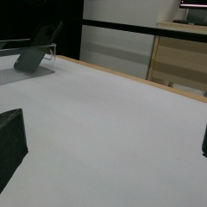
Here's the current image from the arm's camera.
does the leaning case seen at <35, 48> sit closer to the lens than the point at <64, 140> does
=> no
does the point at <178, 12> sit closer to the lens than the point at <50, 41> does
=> no
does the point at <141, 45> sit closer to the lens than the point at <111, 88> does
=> no
